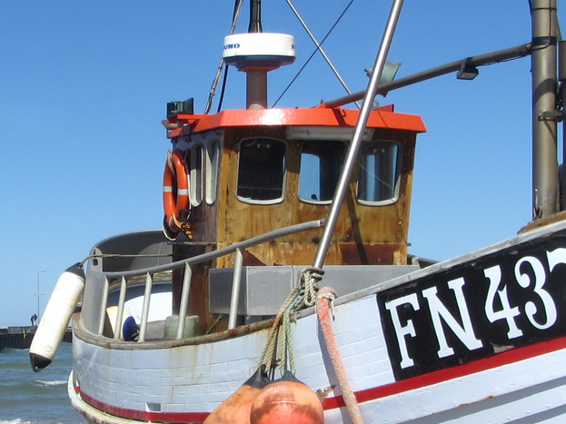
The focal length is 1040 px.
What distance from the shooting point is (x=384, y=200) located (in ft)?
26.0

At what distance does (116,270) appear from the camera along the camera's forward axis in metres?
11.4

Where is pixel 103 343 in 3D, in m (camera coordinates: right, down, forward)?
(-1.38, 1.01, 7.83)

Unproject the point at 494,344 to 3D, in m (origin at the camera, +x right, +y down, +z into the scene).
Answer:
(0.90, 0.57, 4.57)

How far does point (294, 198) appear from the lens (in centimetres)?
778

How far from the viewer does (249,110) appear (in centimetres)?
762

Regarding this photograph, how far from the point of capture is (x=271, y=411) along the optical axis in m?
4.81

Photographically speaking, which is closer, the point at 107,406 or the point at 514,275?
the point at 514,275

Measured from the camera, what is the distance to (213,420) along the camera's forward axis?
195 inches

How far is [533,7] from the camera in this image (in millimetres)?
6422

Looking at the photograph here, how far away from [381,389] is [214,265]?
2967 millimetres

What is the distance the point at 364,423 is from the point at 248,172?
10.5 ft

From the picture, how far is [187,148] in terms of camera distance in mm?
8584

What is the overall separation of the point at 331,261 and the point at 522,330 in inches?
130

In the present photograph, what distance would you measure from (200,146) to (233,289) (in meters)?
2.11

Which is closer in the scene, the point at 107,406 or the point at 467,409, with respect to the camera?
the point at 467,409

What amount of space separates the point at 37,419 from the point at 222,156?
51.0ft

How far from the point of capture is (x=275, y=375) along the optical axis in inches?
207

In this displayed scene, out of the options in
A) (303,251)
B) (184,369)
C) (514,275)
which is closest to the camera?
(514,275)

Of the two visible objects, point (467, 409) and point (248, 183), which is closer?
point (467, 409)

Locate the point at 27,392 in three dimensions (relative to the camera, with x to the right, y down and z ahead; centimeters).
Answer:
(-736, 520, 2921)

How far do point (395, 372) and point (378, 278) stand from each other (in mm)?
1906

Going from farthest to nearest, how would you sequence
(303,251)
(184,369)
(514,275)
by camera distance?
(303,251) → (184,369) → (514,275)
